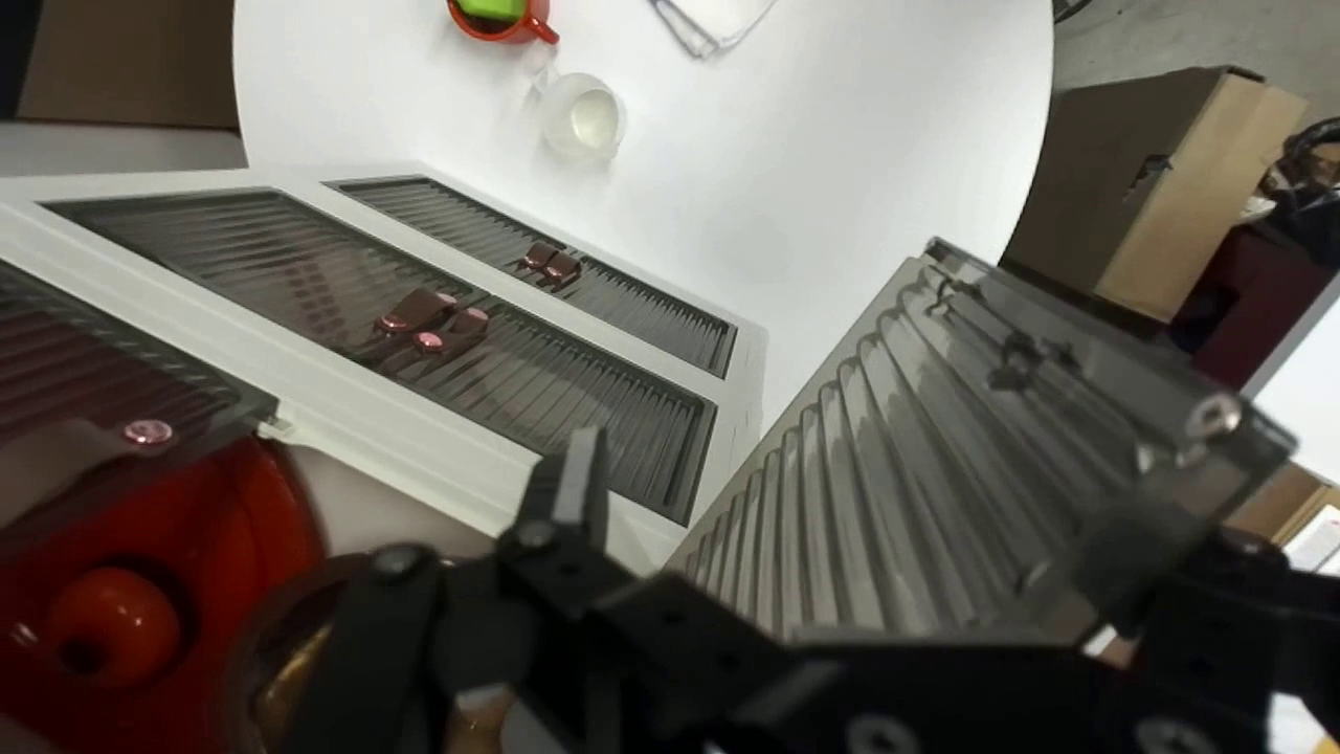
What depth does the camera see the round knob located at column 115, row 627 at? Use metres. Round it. about 0.40 metres
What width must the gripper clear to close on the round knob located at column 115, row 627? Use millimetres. about 65 millimetres
